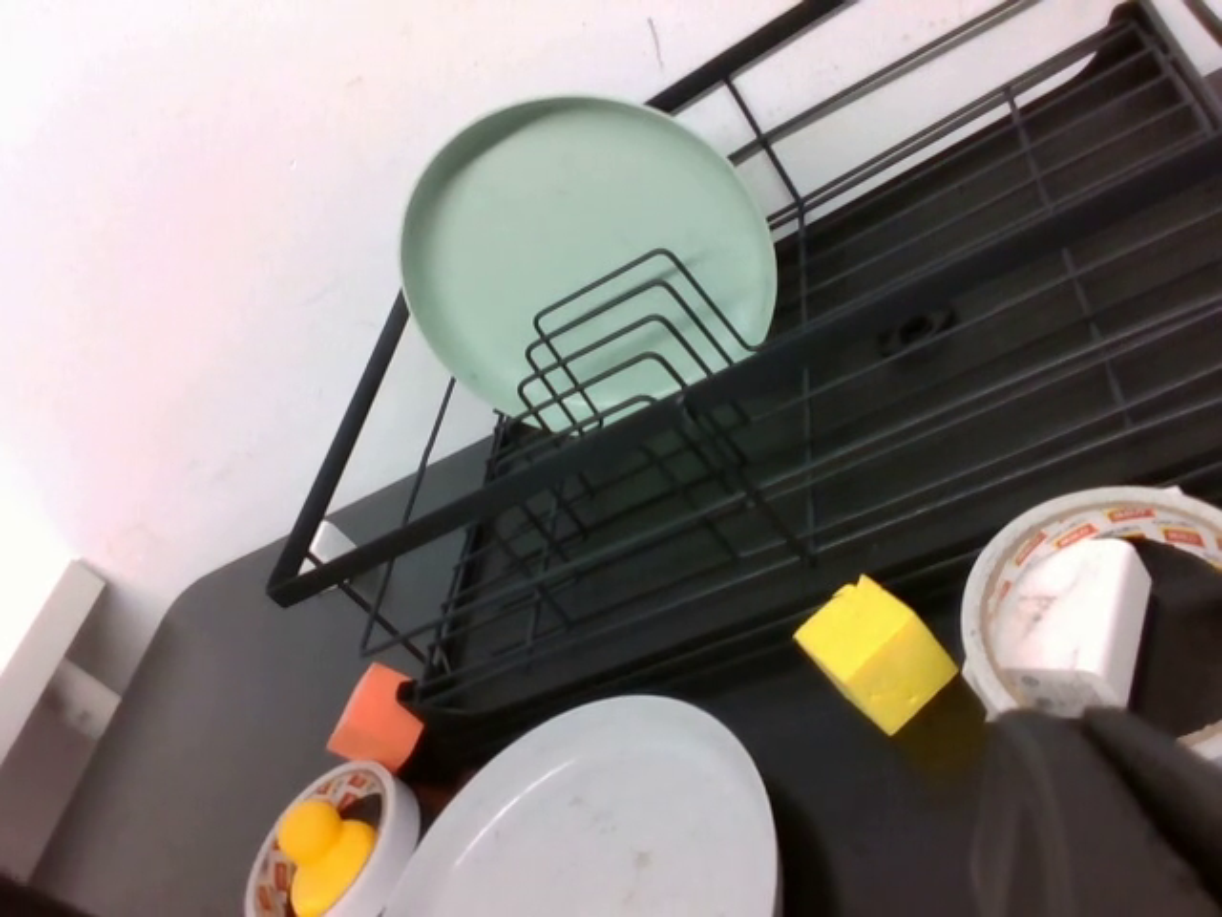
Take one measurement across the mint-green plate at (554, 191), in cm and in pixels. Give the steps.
Actual size ≈ 17.8 cm
Opposite edges: (422, 330), (737, 178)
Size in the image = √((737 - 422)² + (330 - 178)²) = 350 px
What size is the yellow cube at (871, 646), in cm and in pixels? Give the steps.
Actual size ≈ 5.0 cm
Opposite edges: (829, 602), (925, 703)
Size in the image = √((925 - 829)² + (703 - 602)²) = 139 px
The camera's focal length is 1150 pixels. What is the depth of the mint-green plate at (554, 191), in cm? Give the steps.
Depth = focal length × actual size / size in the image = 1150 × 17.8 / 350 = 58.5 cm
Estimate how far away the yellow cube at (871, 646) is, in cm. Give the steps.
Depth = focal length × actual size / size in the image = 1150 × 5.0 / 139 = 41.4 cm
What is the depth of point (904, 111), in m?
0.669
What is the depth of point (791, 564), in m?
0.483
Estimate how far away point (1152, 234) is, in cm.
51.9
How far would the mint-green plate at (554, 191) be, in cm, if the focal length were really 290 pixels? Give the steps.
Depth = focal length × actual size / size in the image = 290 × 17.8 / 350 = 14.7 cm
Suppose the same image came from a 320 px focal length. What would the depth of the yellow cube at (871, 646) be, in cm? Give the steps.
Depth = focal length × actual size / size in the image = 320 × 5.0 / 139 = 11.5 cm
